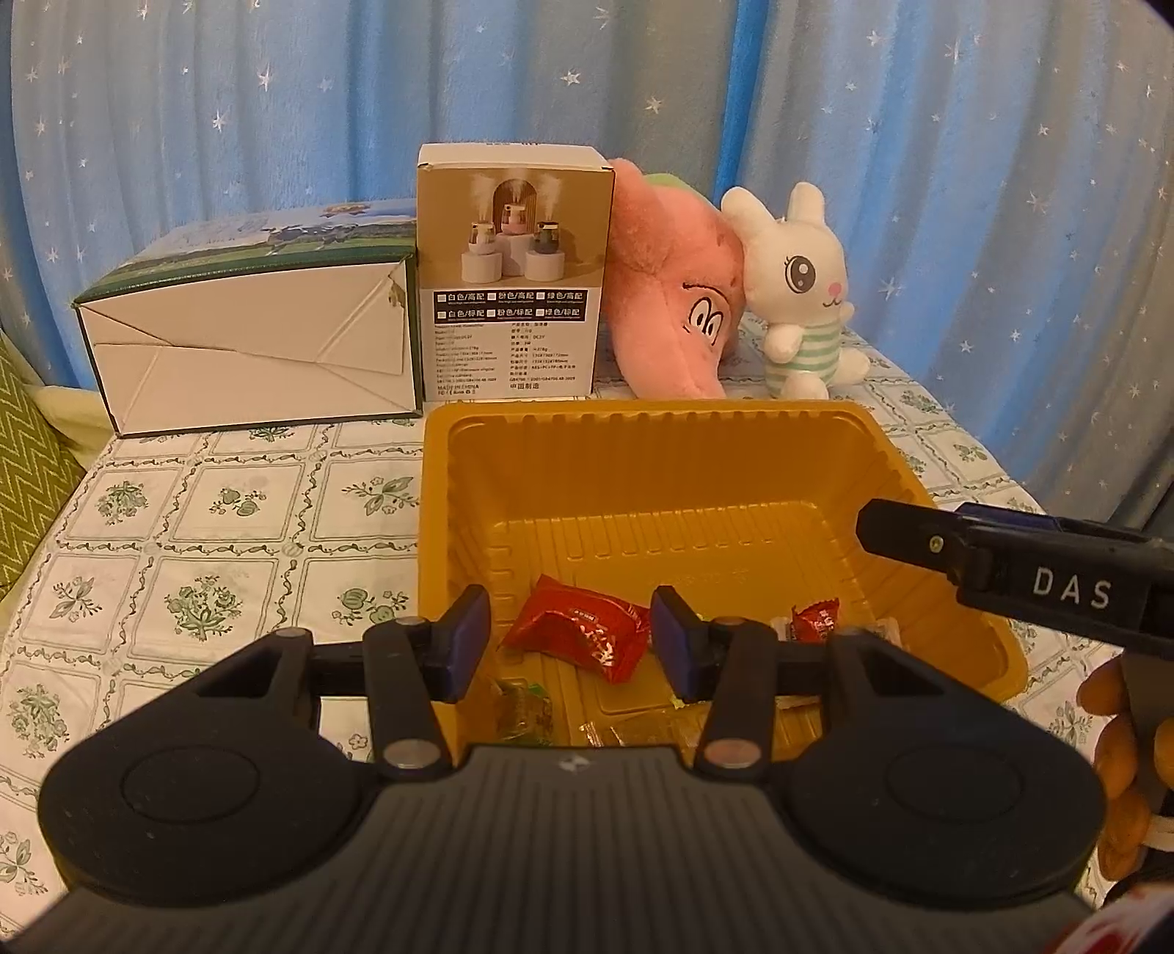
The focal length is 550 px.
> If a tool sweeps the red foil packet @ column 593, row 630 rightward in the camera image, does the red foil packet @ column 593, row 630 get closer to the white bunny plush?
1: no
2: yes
2: yes
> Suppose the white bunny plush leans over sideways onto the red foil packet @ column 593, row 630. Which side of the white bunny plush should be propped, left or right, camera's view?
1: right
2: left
2: left
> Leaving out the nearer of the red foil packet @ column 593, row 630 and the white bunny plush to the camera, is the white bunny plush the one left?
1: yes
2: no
1: yes
